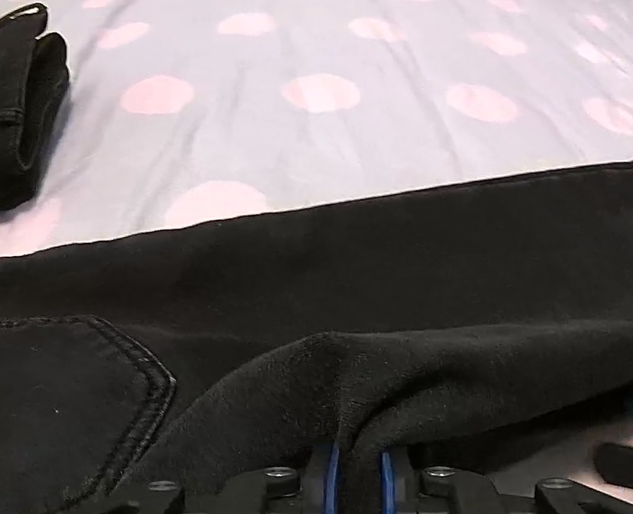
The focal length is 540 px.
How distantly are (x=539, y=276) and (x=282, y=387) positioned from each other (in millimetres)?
205

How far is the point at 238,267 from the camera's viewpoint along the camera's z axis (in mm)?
280

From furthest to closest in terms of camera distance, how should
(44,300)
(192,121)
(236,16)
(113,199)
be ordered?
(236,16), (192,121), (113,199), (44,300)

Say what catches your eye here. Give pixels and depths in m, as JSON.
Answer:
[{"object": "bed", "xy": [360, 42], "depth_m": 0.531}, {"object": "black jeans", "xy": [432, 272], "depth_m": 0.290}]

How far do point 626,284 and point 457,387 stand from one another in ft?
0.656

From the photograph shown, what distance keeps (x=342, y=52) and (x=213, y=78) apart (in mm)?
132

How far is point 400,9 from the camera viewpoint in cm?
61.6

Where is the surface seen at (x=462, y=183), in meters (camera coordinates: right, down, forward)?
(0.095, -0.050, 0.345)

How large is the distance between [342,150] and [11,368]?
0.871ft

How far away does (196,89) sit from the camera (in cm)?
44.9

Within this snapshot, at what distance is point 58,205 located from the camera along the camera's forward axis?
0.344 m

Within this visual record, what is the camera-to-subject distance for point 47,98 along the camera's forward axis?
37.1cm

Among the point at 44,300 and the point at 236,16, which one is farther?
the point at 236,16

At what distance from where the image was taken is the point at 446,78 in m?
0.484

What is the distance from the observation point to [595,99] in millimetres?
486

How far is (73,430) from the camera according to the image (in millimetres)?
198

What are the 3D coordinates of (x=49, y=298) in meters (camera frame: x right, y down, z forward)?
(-0.137, 0.018, 0.250)

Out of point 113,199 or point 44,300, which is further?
point 113,199
